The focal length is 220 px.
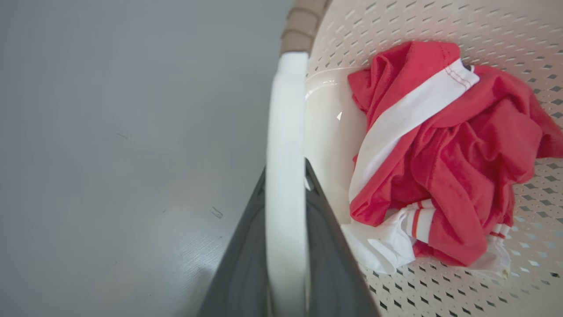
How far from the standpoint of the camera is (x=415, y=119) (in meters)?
0.142

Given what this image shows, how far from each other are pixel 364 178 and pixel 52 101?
0.448 m

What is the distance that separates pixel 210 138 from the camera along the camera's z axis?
0.349 meters

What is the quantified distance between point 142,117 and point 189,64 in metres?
0.115

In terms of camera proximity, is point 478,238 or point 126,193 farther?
point 126,193

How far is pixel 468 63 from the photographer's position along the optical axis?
16.5 cm

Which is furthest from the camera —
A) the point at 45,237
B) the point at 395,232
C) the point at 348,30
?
the point at 45,237

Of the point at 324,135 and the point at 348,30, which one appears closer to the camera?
the point at 348,30

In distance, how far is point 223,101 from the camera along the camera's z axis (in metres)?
0.356

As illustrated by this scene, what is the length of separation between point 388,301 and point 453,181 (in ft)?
0.345

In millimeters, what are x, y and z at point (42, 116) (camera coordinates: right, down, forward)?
(-363, -53, 305)

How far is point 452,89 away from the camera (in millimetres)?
143

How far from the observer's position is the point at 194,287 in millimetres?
321

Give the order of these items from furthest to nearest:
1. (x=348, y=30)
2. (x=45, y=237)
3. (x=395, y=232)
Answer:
(x=45, y=237)
(x=395, y=232)
(x=348, y=30)

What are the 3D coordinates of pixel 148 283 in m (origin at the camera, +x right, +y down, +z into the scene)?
(-0.211, 0.210, 0.329)

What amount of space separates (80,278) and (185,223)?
0.595 feet

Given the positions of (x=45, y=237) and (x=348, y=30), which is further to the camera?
(x=45, y=237)

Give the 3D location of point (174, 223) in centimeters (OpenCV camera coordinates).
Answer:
(-17.0, 11.4, 33.9)

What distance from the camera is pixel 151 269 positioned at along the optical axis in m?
0.331

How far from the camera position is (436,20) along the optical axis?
131 millimetres

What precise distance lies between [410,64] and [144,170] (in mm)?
372

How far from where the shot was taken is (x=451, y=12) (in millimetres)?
126

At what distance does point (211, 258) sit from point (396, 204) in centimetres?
28.3
